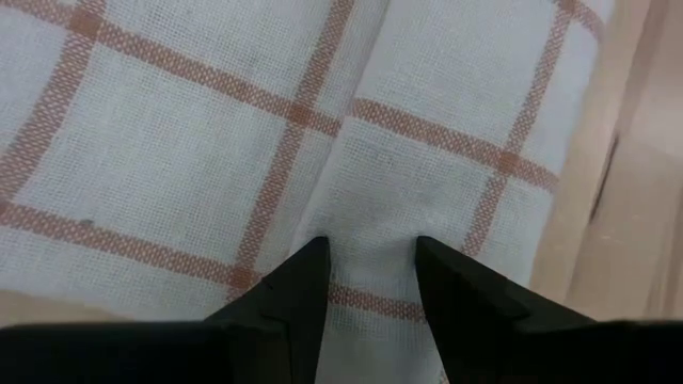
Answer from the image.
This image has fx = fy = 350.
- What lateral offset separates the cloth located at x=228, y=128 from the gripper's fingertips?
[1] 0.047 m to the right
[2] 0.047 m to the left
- 2
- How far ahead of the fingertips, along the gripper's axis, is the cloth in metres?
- 0.015 m
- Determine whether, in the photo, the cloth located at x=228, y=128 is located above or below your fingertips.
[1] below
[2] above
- 2
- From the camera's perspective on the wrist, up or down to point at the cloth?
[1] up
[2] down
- 1
